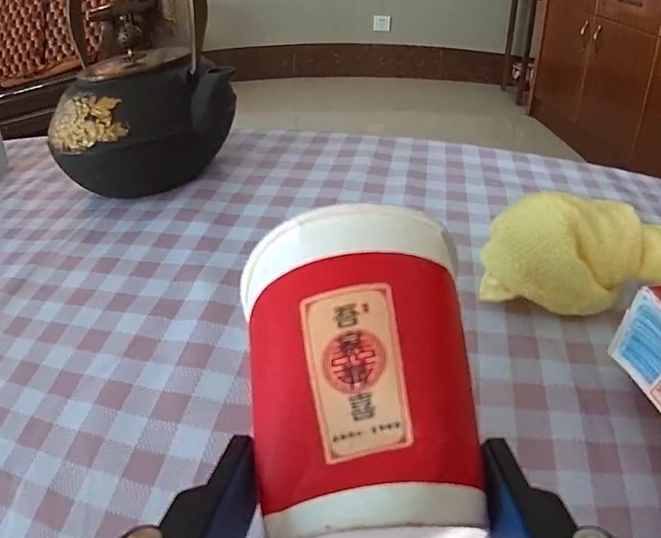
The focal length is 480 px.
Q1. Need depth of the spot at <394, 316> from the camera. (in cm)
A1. 10.7 centimetres

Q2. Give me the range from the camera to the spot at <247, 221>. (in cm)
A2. 30.1 centimetres

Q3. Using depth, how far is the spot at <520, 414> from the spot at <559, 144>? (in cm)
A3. 182.9 centimetres

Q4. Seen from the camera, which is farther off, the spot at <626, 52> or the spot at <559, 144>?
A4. the spot at <559, 144>

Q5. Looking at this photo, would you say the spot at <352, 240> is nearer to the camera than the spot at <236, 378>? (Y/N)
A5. Y

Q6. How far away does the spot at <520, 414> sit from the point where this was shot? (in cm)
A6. 17.4 centimetres

